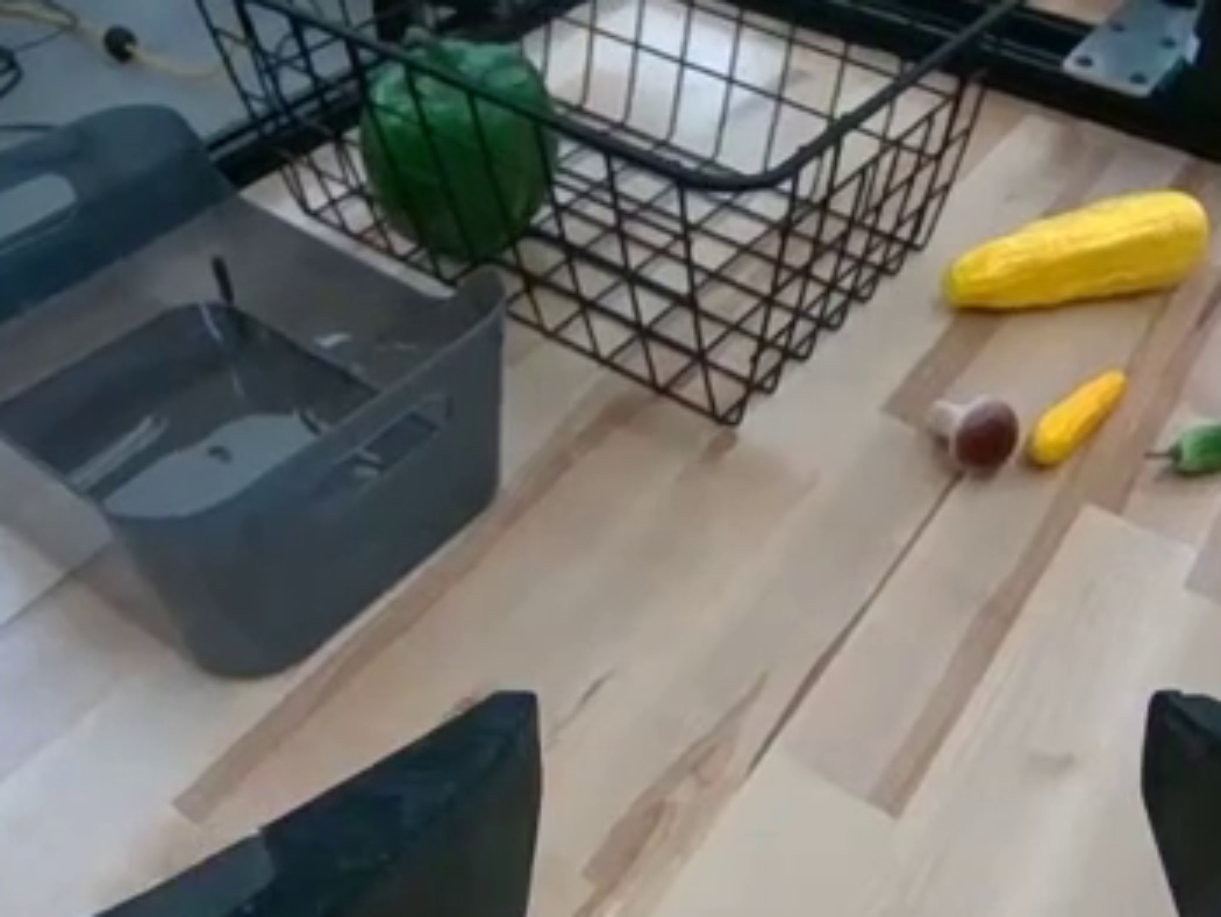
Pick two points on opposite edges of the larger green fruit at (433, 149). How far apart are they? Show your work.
Physical size ≈ 7.5 cm
Edges: (361, 149), (549, 149)
Apparent size = 549 − 361 = 188 px
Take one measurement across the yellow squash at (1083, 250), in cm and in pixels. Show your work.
Physical size ≈ 11.3 cm
Edges: (951, 269), (1203, 233)
Apparent size = √((1203 − 951)² + (269 − 233)²) = 255 px
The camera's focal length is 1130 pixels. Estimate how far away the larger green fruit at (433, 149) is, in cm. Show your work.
Depth = focal length × physical size / apparent size = 1130 × 7.5 / 188 = 45.1 cm
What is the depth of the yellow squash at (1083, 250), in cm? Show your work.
Depth = focal length × physical size / apparent size = 1130 × 11.3 / 255 = 50.1 cm
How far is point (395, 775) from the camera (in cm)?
8.5
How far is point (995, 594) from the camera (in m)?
0.386
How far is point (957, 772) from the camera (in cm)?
33.9
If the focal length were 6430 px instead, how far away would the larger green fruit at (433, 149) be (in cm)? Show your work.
Depth = focal length × physical size / apparent size = 6430 × 7.5 / 188 = 256.5 cm
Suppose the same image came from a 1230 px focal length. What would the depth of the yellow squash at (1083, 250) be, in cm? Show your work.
Depth = focal length × physical size / apparent size = 1230 × 11.3 / 255 = 54.5 cm
